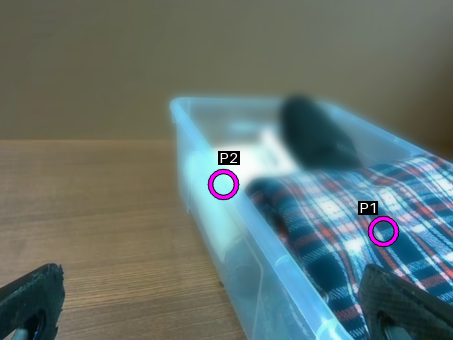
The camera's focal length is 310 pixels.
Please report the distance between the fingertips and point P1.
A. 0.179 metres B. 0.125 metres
A
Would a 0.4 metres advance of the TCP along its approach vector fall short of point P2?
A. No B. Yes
A
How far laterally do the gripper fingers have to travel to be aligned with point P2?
Right 0.008 metres.
